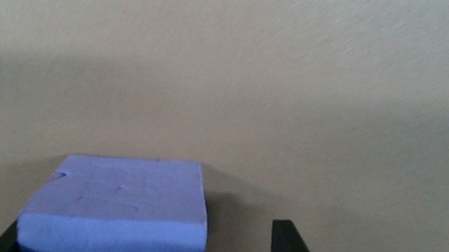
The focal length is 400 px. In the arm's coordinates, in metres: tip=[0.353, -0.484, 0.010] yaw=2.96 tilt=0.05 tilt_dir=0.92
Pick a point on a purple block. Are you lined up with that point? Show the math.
Purple block: at (115, 242)
Where the gripper would land: (156, 239)
Gap right in the picture ≈ -0.009 m
Gap up in the picture ≈ 0.021 m
Picture right, in the arm's axes = (cos(yaw), sin(yaw)) = (cos(2.96), sin(2.96)) = (-0.984, 0.181)
Picture up, in the arm's axes = (-sin(yaw), cos(yaw)) = (-0.181, -0.984)
Move = gap right × picture right + gap up × picture up = -0.009 × (-0.984, 0.181) + 0.021 × (-0.181, -0.984) = (0.005, -0.022) m
New position = tip + move = (0.353, -0.484) + (0.005, -0.022) = (0.358, -0.506) m
Distance to move = √(0.005² + (-0.022)²) = 0.023 m
Lined up (within 0.02 m)? 0.023 ≥ 0.02, so no
